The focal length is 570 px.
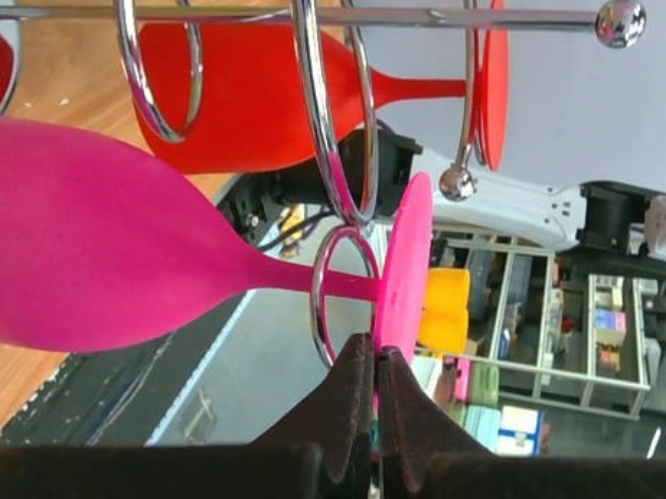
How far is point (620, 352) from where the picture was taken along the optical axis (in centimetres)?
397.6

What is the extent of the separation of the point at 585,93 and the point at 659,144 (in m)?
0.130

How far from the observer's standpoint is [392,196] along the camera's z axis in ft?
1.803

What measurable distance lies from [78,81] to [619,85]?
67.2cm

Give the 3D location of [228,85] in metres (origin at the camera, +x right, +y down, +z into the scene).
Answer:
(-0.047, -0.075, 0.266)

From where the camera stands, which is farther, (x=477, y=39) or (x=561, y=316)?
(x=561, y=316)

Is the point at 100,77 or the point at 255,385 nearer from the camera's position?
the point at 100,77

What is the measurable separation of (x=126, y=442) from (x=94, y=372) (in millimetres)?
69

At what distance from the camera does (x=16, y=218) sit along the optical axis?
141 mm

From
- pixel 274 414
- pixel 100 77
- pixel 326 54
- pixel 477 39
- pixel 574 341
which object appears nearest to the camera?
pixel 477 39

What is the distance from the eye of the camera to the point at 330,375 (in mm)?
109

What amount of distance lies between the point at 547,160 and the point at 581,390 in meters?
3.585

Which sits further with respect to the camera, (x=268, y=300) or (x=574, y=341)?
(x=574, y=341)

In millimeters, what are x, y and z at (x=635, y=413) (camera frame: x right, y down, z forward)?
(2179, 1180, 3843)

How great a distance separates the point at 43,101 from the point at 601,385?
13.763 feet

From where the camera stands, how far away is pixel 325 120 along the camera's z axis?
0.132m

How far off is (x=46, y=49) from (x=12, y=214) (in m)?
0.250

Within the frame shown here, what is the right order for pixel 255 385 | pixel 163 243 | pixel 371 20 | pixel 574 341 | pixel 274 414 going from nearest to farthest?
pixel 163 243, pixel 371 20, pixel 255 385, pixel 274 414, pixel 574 341

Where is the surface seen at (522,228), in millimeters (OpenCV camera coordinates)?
(197, -22, 572)

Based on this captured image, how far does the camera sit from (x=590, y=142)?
0.803 m

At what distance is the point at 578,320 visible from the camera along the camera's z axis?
13.604 ft

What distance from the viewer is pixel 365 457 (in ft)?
0.243

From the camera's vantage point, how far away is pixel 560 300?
423.0 centimetres
